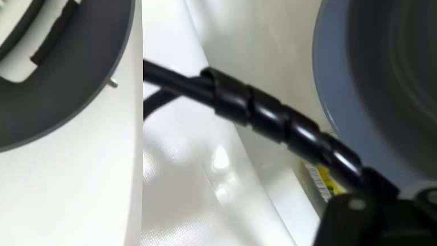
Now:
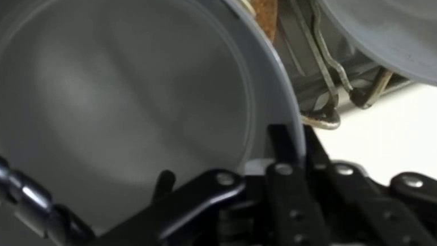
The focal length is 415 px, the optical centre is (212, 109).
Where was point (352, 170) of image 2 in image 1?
on the gripper
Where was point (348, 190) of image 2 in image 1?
on the gripper
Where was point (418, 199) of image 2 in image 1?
on the gripper
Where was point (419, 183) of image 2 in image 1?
on the gripper
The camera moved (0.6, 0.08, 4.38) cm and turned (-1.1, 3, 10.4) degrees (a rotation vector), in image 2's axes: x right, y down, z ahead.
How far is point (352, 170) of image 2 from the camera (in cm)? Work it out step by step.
Match in image 1: it moves with the camera, so can't triangulate
Depth ≈ 12.8 cm
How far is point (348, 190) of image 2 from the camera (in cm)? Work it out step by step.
Match in image 1: it moves with the camera, so can't triangulate
Depth ≈ 11.6 cm
